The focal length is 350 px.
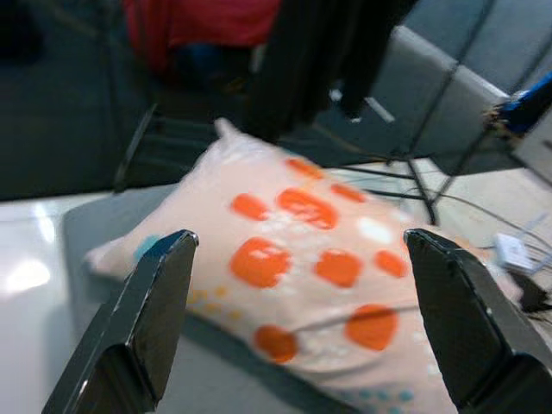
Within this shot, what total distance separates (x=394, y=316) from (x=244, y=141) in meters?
0.364

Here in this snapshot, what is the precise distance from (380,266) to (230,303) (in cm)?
18.9

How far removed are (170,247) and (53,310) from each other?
91.1 centimetres

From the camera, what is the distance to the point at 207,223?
442 millimetres

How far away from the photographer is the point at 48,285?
0.858m

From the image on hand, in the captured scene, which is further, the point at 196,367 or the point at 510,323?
the point at 196,367

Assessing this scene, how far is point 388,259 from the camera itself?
0.449 meters

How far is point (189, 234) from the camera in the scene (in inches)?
4.24

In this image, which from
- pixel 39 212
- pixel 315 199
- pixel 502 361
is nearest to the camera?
pixel 502 361

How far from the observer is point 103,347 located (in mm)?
65

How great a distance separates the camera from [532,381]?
6.4cm

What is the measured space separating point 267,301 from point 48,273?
0.746 metres

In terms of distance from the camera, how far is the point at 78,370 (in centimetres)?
6.2

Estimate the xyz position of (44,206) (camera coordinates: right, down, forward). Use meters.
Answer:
(-0.678, 0.005, 1.019)

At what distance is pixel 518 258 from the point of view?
1205 millimetres

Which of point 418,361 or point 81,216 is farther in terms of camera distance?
point 81,216

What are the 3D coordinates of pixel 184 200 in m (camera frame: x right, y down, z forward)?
(-0.125, -0.006, 0.471)

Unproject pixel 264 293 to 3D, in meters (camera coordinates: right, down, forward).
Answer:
(-0.015, 0.099, 0.394)

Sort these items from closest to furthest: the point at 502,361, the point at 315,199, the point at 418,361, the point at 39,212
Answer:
the point at 502,361
the point at 418,361
the point at 315,199
the point at 39,212

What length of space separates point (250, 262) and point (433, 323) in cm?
32.4

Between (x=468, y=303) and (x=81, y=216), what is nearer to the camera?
(x=468, y=303)

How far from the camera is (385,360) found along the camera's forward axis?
37.9cm
